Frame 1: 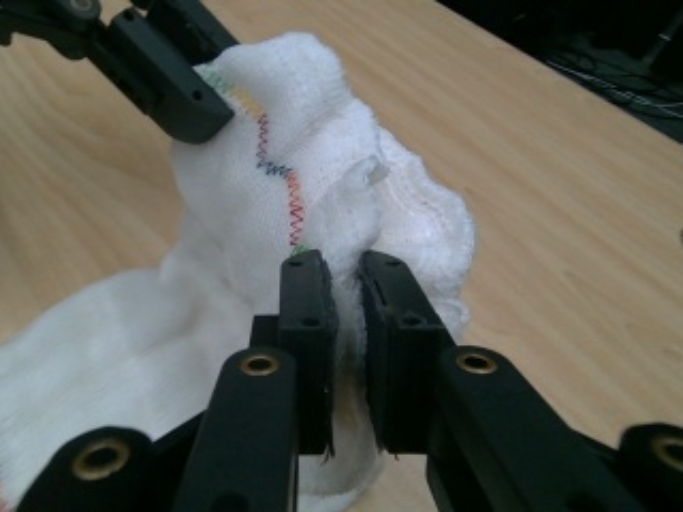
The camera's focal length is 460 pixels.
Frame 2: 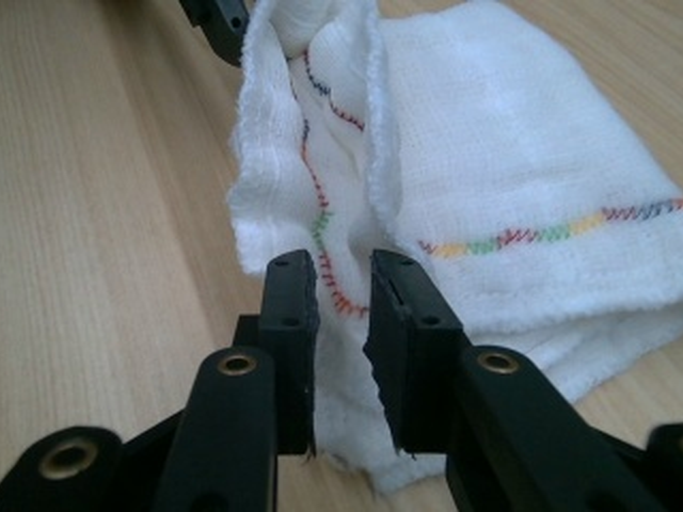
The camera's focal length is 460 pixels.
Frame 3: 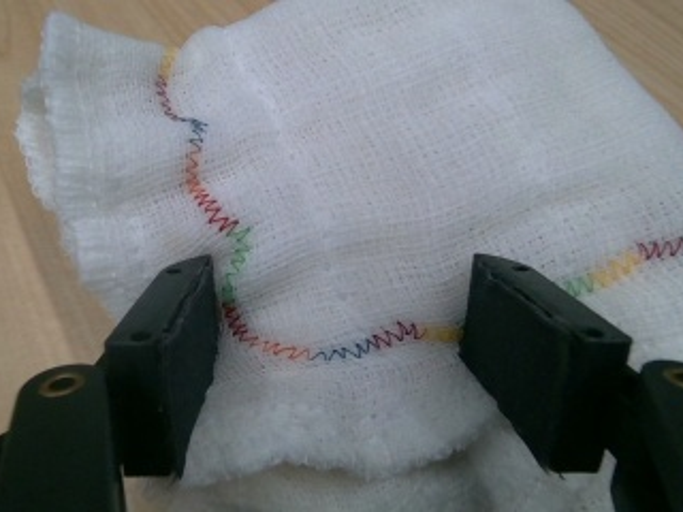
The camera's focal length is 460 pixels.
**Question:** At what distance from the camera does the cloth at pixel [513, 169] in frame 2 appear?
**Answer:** 5.9 inches.

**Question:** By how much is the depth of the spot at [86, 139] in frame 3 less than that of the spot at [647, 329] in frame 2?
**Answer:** 2.2 inches.

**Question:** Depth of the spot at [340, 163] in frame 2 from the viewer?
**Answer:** 5.1 inches.

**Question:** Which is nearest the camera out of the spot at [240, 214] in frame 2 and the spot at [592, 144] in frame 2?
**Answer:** The spot at [240, 214] in frame 2.

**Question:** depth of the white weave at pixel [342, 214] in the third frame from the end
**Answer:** 4.3 inches.

